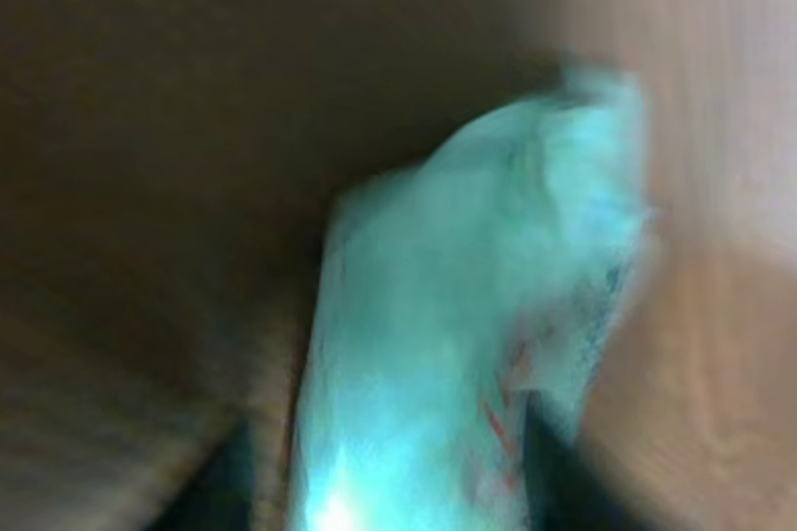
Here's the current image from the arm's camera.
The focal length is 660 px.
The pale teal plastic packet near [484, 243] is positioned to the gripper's right.
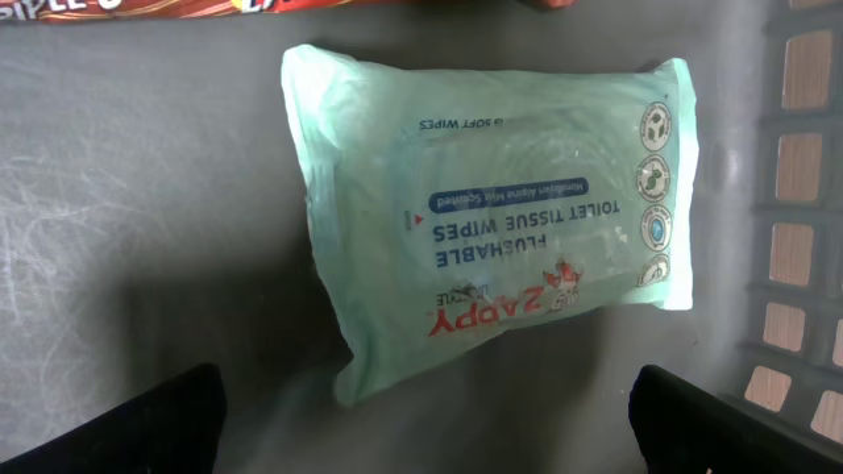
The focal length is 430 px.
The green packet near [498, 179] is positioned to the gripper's right.
